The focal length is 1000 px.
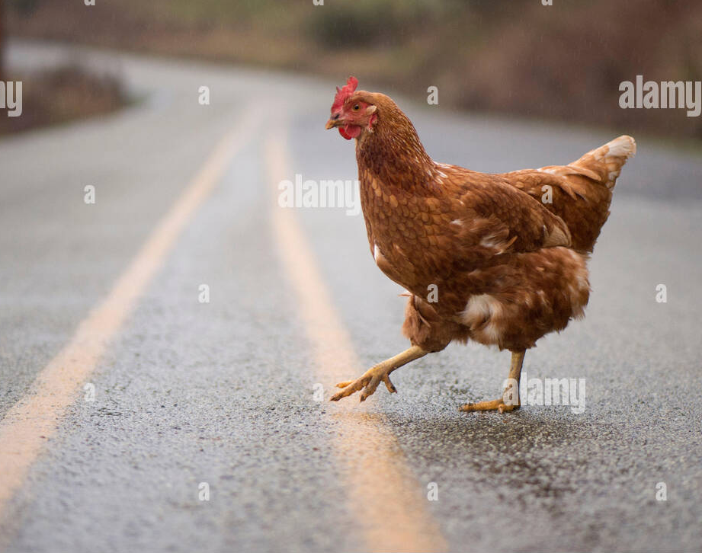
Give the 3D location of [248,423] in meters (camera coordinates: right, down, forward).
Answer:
(-0.37, 0.54, 3.67)

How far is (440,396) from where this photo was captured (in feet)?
13.5

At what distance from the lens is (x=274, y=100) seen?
101 feet

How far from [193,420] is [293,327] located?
66.0 inches

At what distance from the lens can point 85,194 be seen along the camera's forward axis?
11.2m

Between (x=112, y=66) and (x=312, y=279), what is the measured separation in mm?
41147

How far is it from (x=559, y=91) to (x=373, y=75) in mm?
18760

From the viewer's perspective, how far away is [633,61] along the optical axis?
2283cm

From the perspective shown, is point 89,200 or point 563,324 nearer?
point 563,324

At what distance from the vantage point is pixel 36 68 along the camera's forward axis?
37.0m

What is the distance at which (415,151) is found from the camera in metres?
3.62

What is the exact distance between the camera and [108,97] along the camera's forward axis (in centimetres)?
2878

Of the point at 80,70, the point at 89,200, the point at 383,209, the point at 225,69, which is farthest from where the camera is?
the point at 225,69

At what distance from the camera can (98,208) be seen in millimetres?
10167

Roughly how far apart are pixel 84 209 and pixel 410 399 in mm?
6759

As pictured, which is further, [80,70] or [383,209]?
[80,70]

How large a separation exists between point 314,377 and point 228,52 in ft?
173

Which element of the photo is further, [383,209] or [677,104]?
[677,104]

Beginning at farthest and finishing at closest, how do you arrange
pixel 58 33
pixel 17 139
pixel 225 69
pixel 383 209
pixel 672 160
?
1. pixel 58 33
2. pixel 225 69
3. pixel 17 139
4. pixel 672 160
5. pixel 383 209

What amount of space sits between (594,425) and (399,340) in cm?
150

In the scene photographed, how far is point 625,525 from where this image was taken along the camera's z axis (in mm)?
2801

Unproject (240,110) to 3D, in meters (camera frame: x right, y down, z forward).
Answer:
(-3.05, -4.59, 27.30)

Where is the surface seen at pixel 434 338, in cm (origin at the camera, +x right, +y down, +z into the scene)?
(32, 23, 380)
